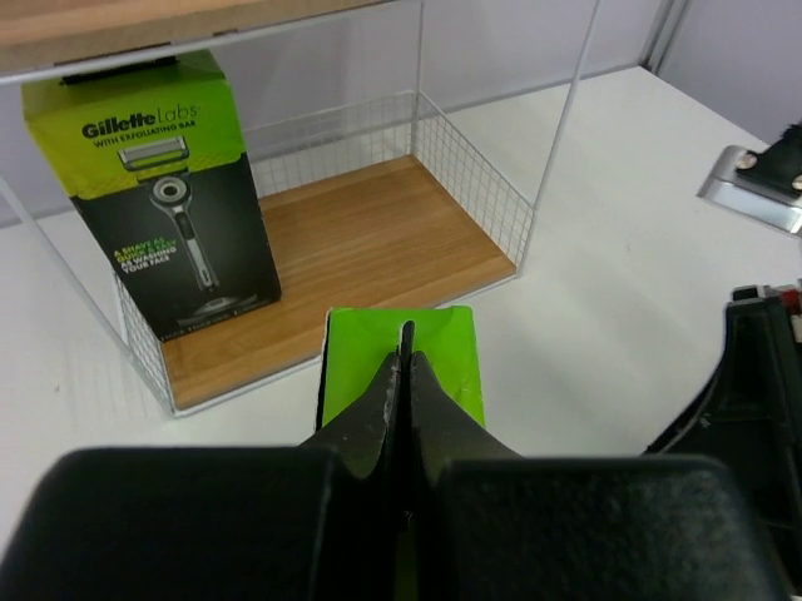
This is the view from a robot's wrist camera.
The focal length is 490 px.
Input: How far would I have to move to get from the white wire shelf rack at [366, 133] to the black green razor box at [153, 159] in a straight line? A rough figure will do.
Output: Roughly 34 centimeters.
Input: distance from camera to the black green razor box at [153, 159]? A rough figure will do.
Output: Close to 27 centimeters.
